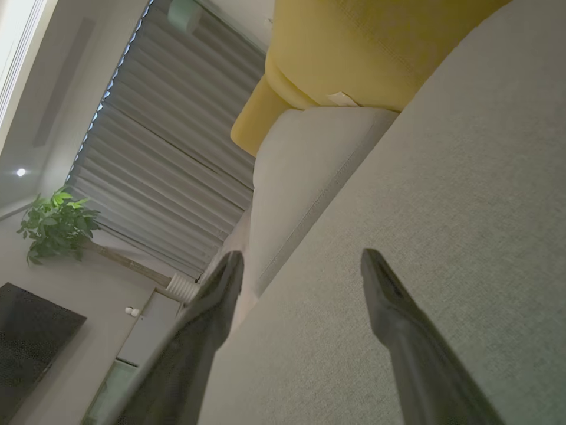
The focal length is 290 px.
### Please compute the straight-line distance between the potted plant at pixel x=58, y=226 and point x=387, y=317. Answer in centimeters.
382

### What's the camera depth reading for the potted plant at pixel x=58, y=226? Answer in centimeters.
308

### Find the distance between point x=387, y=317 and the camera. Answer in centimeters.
8

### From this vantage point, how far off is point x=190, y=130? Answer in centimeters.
369

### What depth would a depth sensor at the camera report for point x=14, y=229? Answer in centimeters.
318

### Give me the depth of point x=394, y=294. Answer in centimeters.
8

